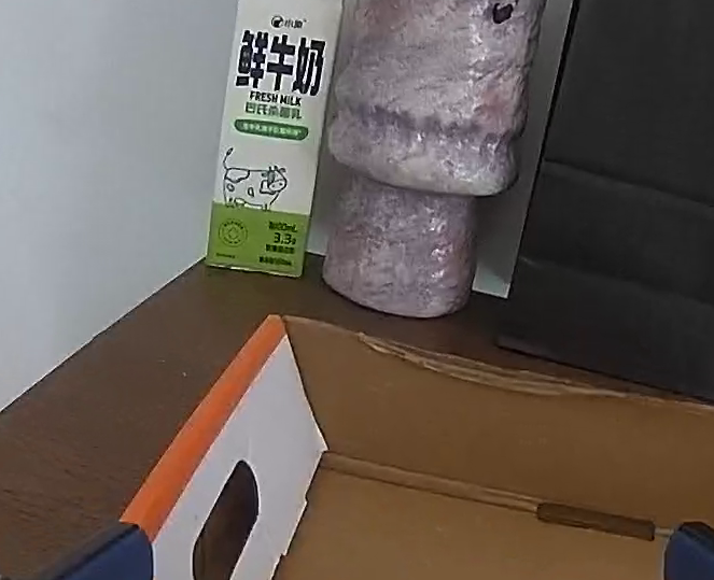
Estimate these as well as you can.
1. How much distance lies between the spot at (x=563, y=158) and the spot at (x=387, y=517), point to point? [inches]
10.6 inches.
2. How much distance lies between the spot at (x=150, y=83) and the spot at (x=45, y=381), point to point? [inches]
13.9 inches.
3. How much distance lies between the spot at (x=415, y=140) and the spot at (x=351, y=492), point to point? [inches]
9.6 inches.
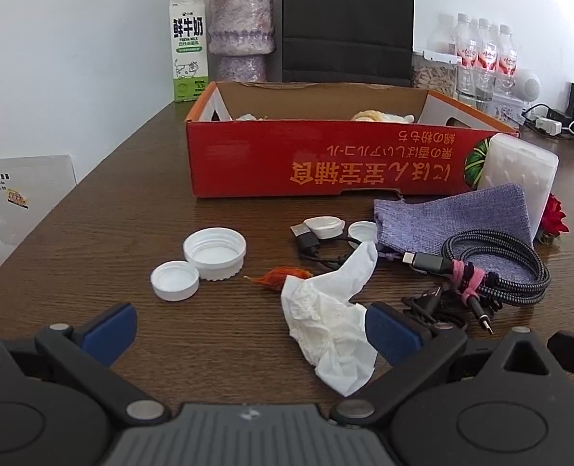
4. How much distance lies between the spot at (x=76, y=244) and the spot at (x=473, y=5), point to point? [inches]
35.8 inches.
5. How much distance lies between the spot at (x=549, y=158) and the spot at (x=461, y=141), point to point? [inches]
3.6 inches.
6. How much distance lies between the spot at (x=322, y=215) and the spot at (x=141, y=383), point to point? [inches]
7.8 inches.
